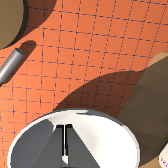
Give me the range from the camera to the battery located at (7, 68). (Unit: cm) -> 11.8
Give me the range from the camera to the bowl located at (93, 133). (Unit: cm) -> 16.6
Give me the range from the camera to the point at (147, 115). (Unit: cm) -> 17.4
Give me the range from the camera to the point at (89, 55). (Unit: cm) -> 13.8
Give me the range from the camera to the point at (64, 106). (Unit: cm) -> 15.2
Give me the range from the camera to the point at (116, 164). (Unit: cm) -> 16.9
